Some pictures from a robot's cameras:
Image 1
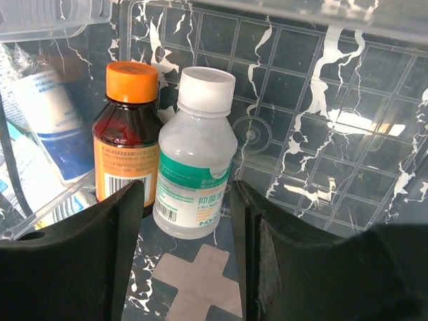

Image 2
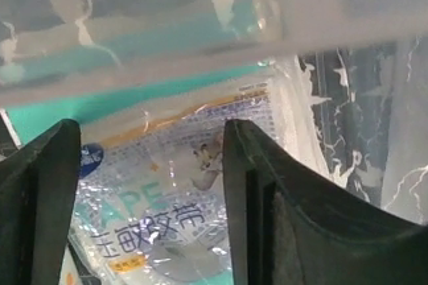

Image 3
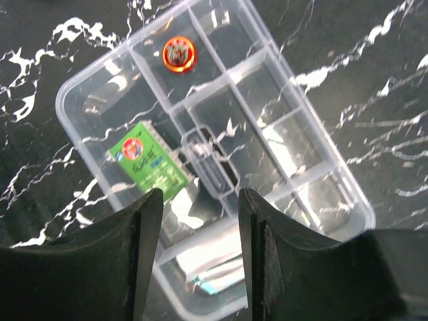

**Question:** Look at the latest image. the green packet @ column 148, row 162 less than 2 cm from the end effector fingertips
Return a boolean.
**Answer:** false

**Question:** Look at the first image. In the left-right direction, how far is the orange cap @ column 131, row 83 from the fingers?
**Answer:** left by 2.8 cm

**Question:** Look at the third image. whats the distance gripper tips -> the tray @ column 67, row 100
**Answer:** about 14.7 cm

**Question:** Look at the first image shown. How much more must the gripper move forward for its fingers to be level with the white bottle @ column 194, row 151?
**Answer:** about 1.4 cm

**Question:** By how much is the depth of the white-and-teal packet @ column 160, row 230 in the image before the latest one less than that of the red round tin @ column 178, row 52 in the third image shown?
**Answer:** 3.6 cm

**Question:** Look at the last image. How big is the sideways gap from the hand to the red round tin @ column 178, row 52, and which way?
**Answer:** left by 1.6 cm

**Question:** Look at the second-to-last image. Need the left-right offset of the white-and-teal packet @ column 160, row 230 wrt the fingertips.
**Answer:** right by 0.2 cm

